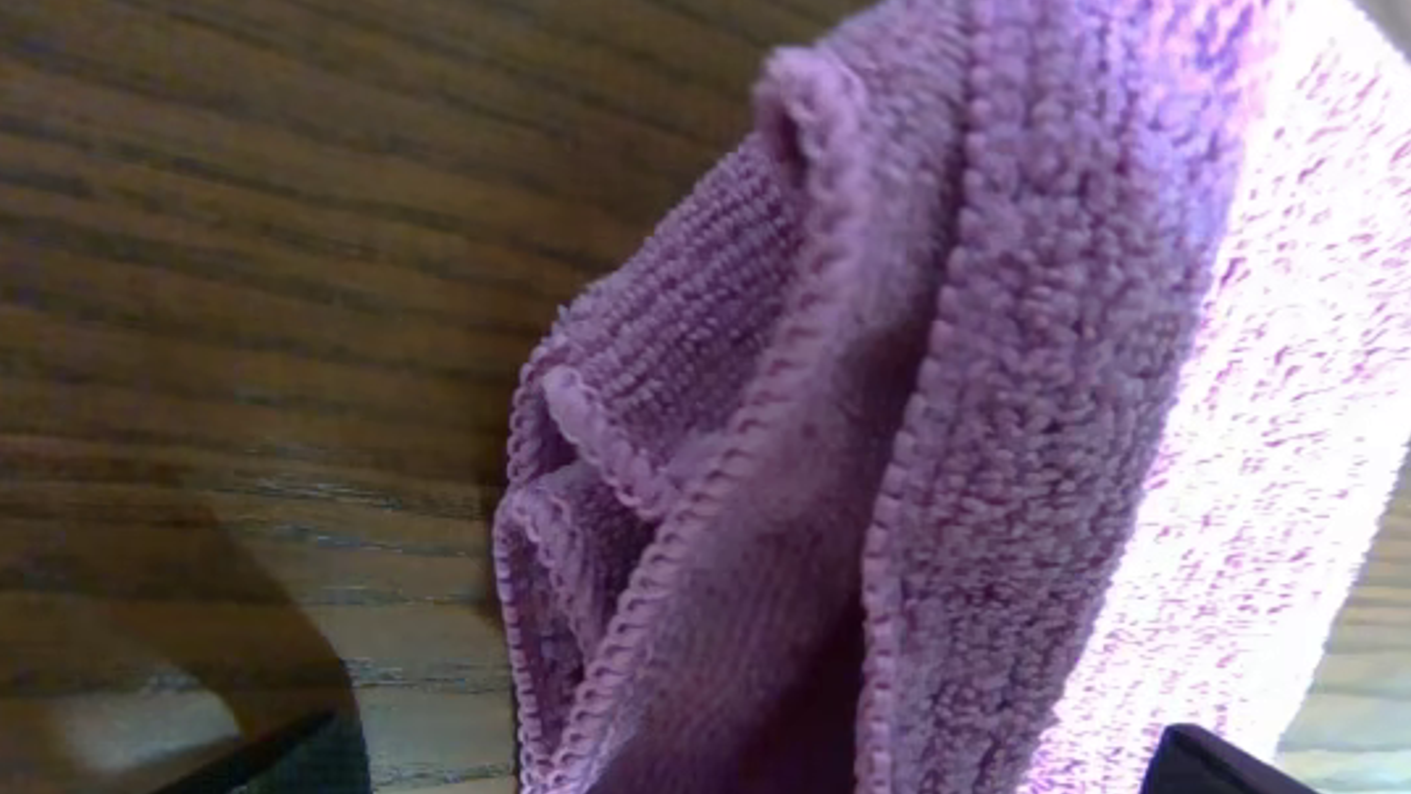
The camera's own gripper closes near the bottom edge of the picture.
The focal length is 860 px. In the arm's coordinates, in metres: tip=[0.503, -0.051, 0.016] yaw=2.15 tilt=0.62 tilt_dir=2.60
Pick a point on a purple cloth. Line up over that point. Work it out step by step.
Purple cloth: at (963, 421)
Spot straight below the gripper: (737, 761)
Gap right in the picture ~ 0.004 m
Gap up in the picture ~ 0.042 m
Picture right, in the arm's axes = (cos(yaw), sin(yaw)) = (cos(2.15), sin(2.15)) = (-0.547, 0.837)
Picture up, in the arm's axes = (-sin(yaw), cos(yaw)) = (-0.837, -0.547)
Move = gap right * picture right + gap up * picture up = 0.004 * (-0.547, 0.837) + 0.042 * (-0.837, -0.547) = (-0.037, -0.020) m
Target = tip + move = (0.503, -0.051) + (-0.037, -0.020) = (0.466, -0.071) m
Distance to move = sqrt((-0.037)**2 + (-0.020)**2) = 0.042 m
Lined up before moving (within 0.02 m)? 0.042 >= 0.02, so no
